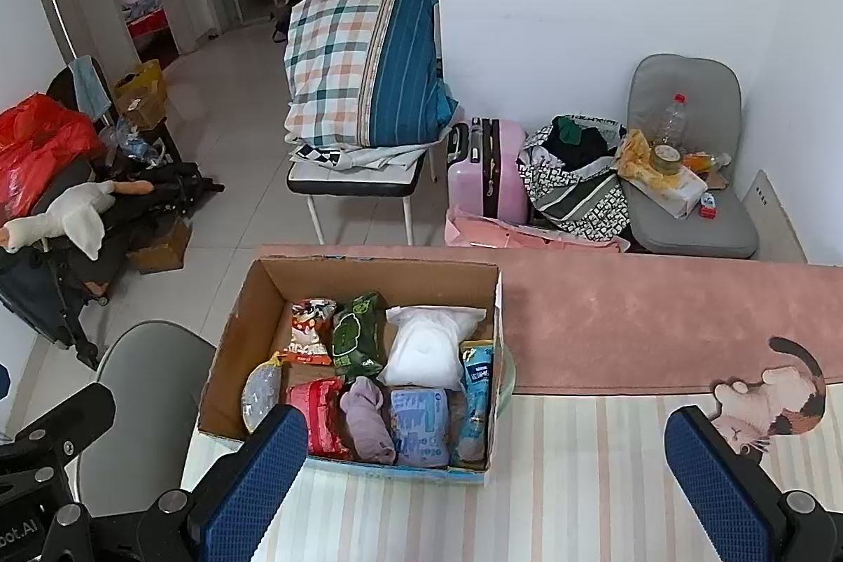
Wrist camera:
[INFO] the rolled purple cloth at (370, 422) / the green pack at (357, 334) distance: 120 mm.
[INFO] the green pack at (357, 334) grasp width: 75 mm.
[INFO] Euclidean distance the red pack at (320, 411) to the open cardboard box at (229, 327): 165 mm.
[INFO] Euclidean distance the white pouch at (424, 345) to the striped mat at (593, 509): 297 mm.
